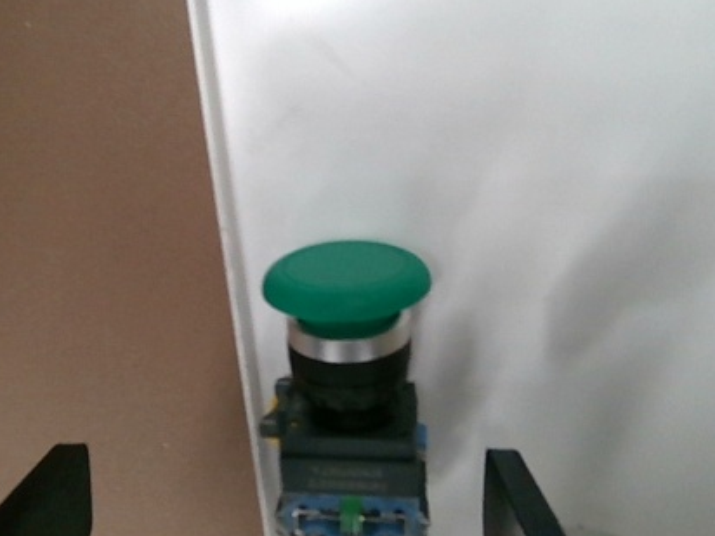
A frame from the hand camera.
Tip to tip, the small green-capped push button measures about 3.9 cm.
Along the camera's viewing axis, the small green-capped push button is 15.4 cm out.
